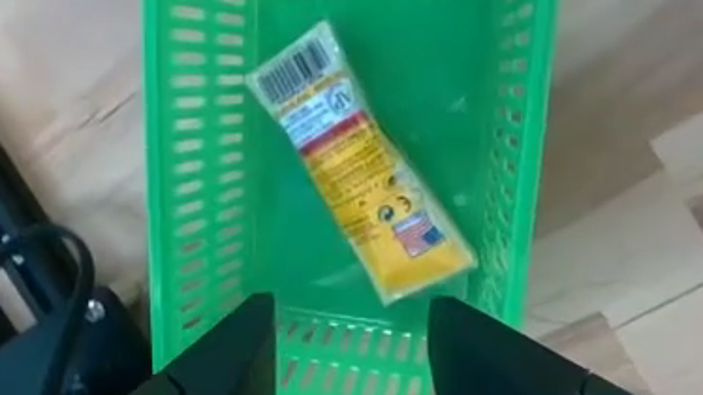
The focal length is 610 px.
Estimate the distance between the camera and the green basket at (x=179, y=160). About 0.193 metres
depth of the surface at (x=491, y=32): About 0.209 metres
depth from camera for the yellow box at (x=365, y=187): About 0.205 metres
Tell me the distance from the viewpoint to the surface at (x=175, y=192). About 0.194 metres
